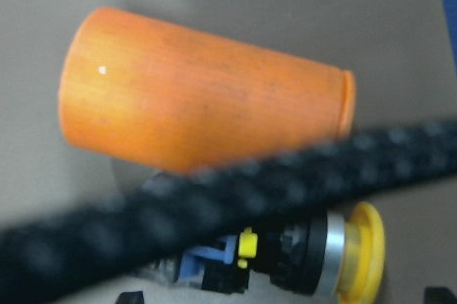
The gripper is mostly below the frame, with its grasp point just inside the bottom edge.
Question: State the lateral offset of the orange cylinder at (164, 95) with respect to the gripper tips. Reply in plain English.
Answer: Approximately 34 mm left.

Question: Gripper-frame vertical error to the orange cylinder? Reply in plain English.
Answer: Looks like 72 mm up.

